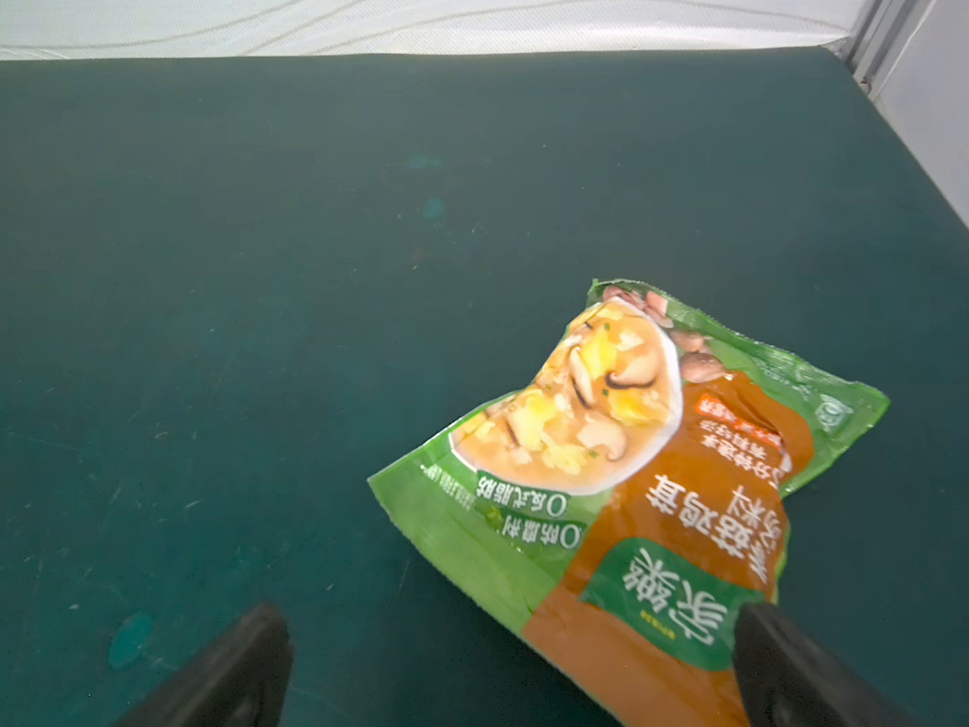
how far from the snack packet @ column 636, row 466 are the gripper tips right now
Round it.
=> ~8 centimetres
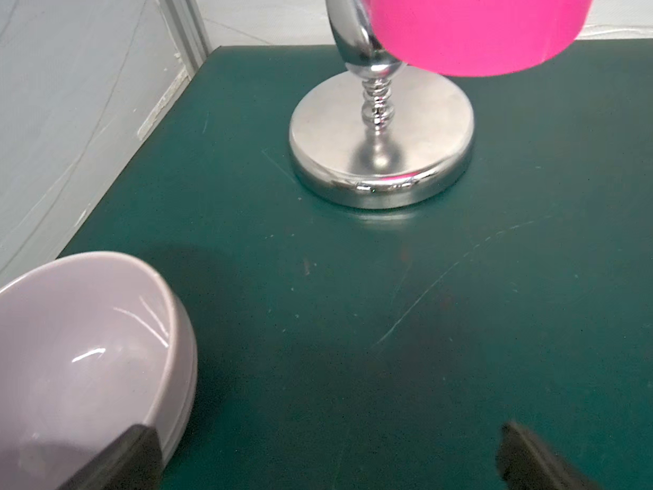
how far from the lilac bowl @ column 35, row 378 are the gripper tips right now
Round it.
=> ~17 centimetres
